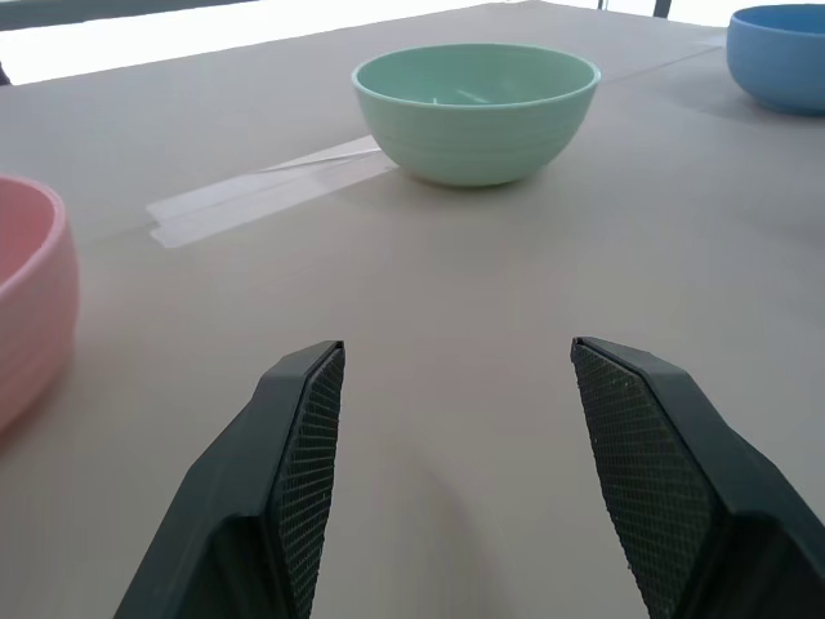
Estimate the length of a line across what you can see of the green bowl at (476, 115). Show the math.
Actual size ≈ 12.4 cm
Edge pixels: (364, 115), (584, 115)
Size in the image = 584 - 364 = 220 px
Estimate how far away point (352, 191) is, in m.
0.320
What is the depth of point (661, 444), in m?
0.068
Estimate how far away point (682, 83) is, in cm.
47.6
